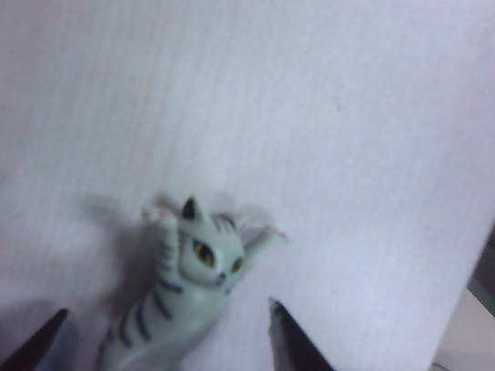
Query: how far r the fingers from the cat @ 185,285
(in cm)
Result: 0.8 cm
